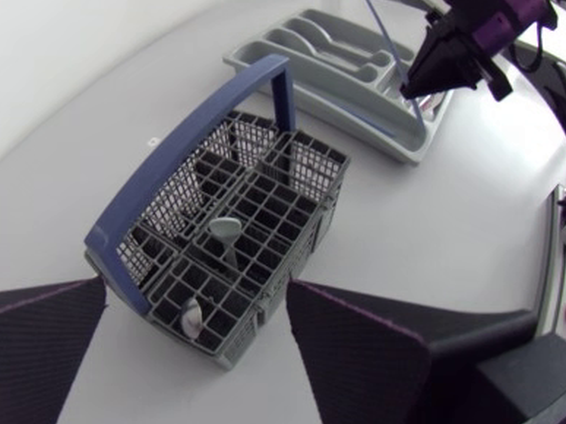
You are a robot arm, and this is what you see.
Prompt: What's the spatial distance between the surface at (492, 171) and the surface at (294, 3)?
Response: 65.2 cm

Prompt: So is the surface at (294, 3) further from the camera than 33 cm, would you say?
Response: yes

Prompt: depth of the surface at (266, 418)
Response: 28.5 cm

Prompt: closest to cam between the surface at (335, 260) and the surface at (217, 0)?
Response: the surface at (335, 260)

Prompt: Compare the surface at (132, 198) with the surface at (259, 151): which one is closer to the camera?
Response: the surface at (132, 198)

